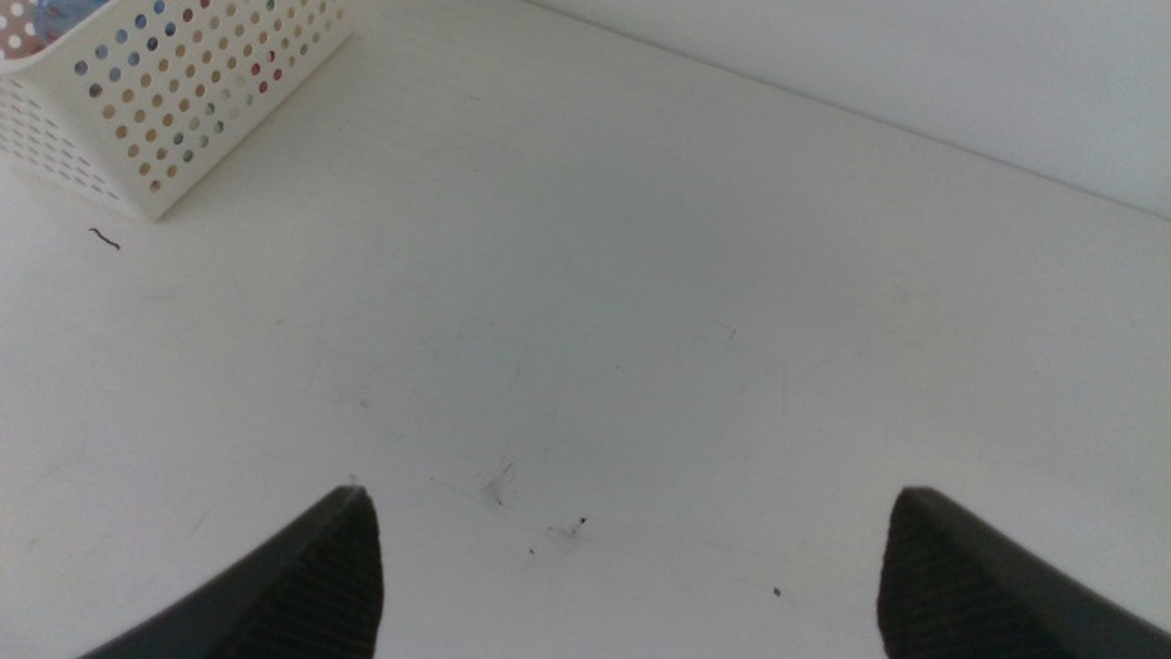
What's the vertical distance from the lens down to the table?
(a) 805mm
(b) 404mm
b
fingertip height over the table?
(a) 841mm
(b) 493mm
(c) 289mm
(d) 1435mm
c
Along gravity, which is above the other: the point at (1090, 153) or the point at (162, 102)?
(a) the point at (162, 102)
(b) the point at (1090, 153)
a
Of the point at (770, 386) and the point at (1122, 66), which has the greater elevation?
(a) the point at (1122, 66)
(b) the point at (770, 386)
a
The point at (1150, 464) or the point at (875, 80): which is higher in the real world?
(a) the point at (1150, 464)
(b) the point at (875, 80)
b
